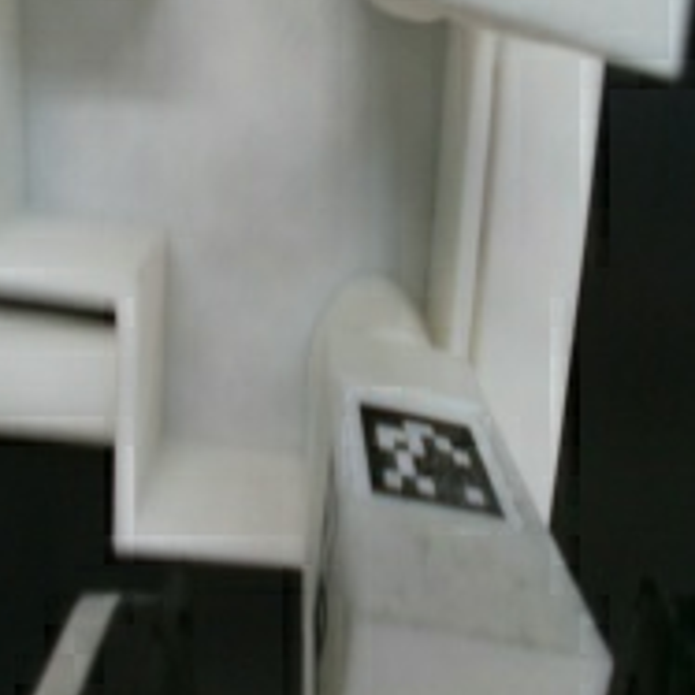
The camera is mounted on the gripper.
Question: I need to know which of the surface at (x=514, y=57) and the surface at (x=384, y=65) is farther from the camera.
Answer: The surface at (x=384, y=65), it's more distant.

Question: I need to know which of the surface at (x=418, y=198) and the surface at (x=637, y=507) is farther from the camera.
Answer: The surface at (x=637, y=507), it's more distant.

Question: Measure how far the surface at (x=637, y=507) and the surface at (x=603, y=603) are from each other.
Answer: 1.9 centimetres

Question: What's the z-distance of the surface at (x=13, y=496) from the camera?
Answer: The depth is 15.2 centimetres.

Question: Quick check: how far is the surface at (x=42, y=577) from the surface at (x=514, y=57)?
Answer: It's about 13.6 centimetres.

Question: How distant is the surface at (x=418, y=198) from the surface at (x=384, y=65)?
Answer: About 2.0 centimetres.

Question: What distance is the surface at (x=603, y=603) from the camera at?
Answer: I'd say 17.0 centimetres.

